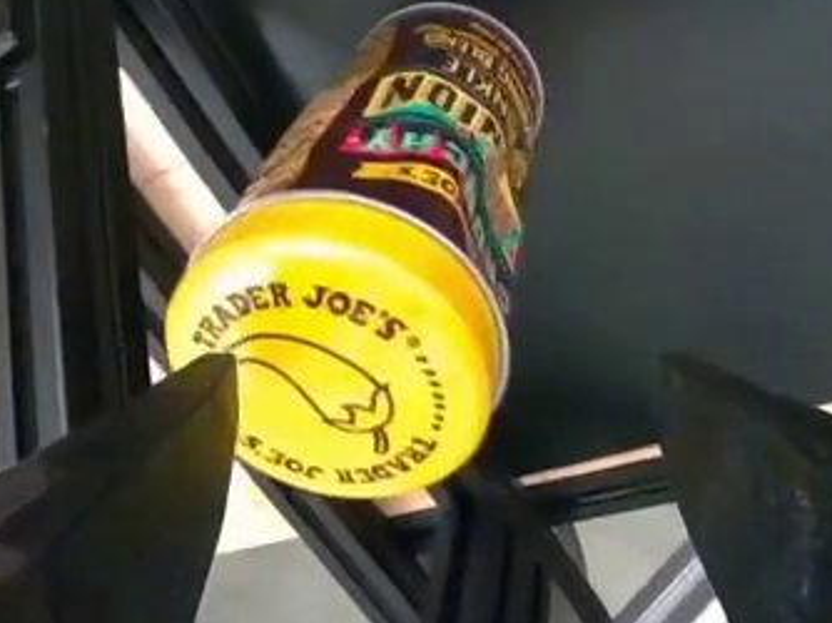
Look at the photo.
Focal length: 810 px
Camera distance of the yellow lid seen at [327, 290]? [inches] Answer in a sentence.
The z-distance from the camera to the yellow lid seen at [327, 290] is 4.2 inches.
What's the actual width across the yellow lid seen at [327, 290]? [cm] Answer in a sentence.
The real width of the yellow lid seen at [327, 290] is roughly 4.6 centimeters.
